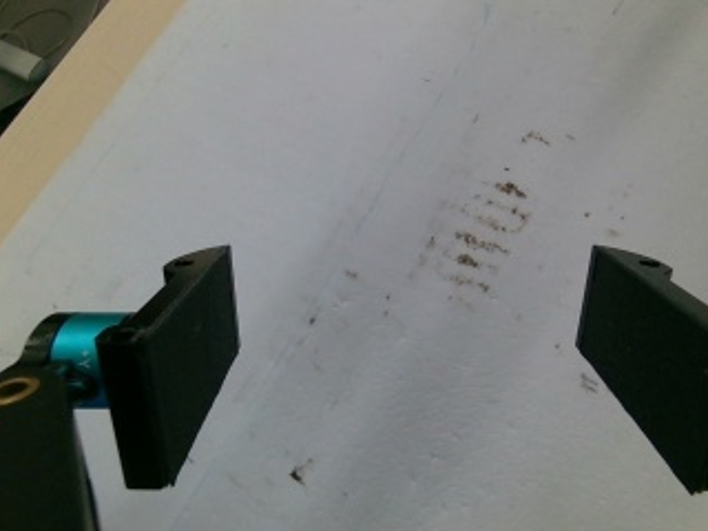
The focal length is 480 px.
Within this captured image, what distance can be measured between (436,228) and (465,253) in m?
0.02

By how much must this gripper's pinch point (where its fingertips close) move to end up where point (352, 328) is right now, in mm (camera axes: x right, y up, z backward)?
(-14, -26, -133)

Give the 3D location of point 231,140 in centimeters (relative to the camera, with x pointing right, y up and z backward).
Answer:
(-7.5, 7.7, -29.6)

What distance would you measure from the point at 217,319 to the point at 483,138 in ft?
0.68

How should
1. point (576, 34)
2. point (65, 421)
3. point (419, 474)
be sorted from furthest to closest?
point (576, 34)
point (419, 474)
point (65, 421)

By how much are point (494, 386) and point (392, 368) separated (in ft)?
0.16

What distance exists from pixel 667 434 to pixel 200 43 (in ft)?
1.12

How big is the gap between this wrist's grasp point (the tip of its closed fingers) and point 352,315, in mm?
137

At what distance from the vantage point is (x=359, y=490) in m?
0.22

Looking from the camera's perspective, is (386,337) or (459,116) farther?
(459,116)

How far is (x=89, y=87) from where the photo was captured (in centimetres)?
35.9

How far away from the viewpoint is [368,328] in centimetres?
24.3

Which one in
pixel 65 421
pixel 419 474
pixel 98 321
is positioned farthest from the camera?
pixel 419 474

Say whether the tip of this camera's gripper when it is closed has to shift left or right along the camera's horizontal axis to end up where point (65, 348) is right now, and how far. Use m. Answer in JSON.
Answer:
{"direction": "left", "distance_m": 0.059}

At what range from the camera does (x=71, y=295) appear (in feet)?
0.94

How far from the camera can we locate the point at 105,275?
0.29 metres

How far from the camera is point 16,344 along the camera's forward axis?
28.5 cm

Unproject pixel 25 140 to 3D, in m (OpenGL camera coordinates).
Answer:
(-0.241, 0.092, -0.355)

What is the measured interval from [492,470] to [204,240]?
0.636ft

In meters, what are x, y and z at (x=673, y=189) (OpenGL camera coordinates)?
(0.159, 0.038, -0.233)

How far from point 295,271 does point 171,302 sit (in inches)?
7.08

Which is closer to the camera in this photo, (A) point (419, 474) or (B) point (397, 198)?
(A) point (419, 474)

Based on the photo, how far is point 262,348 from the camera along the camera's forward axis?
9.91 inches

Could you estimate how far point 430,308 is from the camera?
9.44 inches

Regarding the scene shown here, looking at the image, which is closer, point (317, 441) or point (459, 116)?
point (317, 441)

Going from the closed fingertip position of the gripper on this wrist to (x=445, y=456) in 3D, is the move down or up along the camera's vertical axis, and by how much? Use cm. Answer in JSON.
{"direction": "down", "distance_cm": 8.1}

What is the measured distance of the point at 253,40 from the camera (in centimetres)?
31.6
